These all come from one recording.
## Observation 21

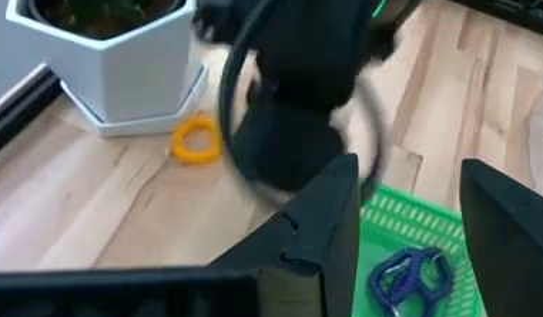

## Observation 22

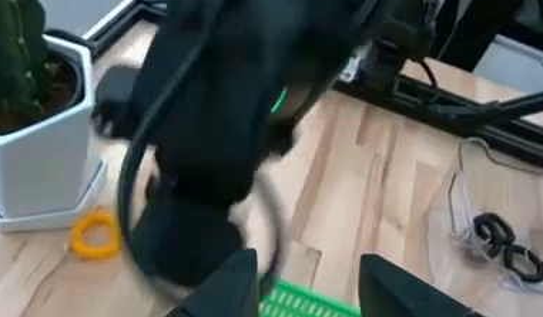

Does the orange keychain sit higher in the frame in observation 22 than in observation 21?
no
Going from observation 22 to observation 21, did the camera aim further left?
yes
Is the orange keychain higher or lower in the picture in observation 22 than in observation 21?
lower
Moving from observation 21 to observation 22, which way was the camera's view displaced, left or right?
right
